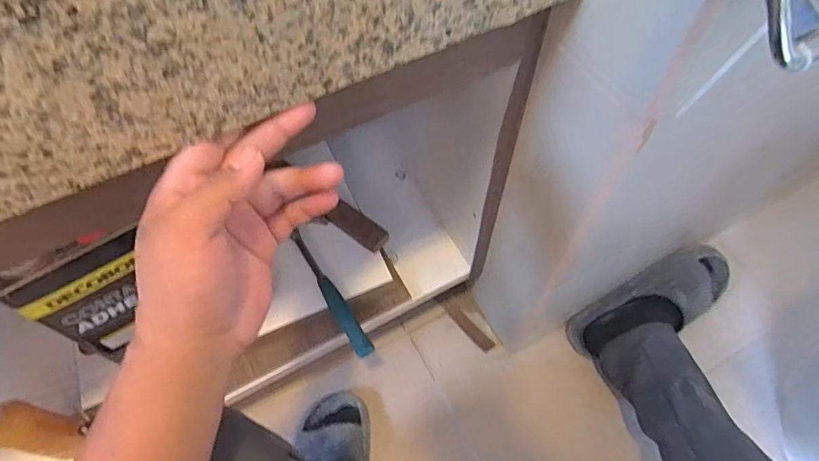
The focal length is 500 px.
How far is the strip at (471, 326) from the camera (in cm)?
89.0
